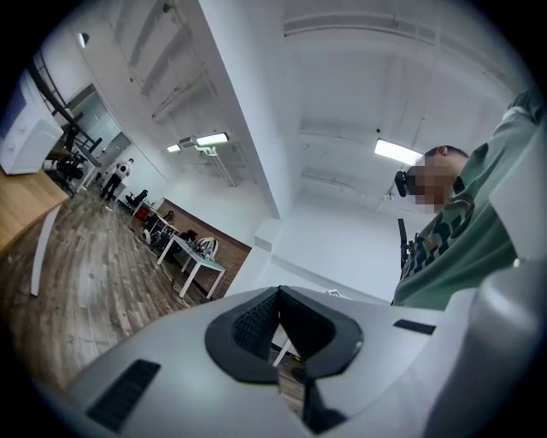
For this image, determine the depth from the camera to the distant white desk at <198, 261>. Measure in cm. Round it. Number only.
193
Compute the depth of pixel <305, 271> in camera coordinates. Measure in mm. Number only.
2154
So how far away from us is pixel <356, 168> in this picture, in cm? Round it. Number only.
202
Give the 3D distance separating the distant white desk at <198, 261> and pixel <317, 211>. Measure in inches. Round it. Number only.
95
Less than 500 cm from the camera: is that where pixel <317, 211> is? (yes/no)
Yes
